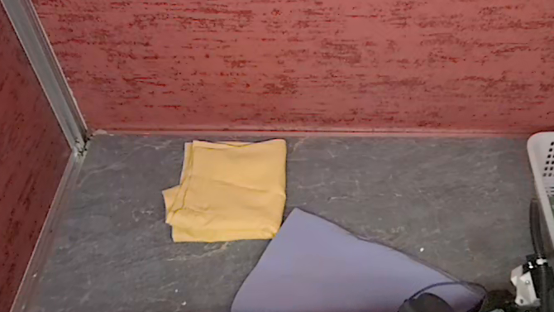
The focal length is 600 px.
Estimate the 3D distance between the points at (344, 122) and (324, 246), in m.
0.33
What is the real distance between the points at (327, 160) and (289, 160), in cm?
7.7
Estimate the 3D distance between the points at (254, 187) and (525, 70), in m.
0.57
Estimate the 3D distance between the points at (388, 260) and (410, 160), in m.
0.27
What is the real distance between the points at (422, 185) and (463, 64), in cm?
24.4
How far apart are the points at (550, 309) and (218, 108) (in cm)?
77.9
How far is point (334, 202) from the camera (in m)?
1.14
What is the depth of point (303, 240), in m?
1.06
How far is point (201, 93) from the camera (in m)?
1.20
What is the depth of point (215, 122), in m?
1.27
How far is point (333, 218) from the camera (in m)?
1.11
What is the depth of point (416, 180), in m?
1.18
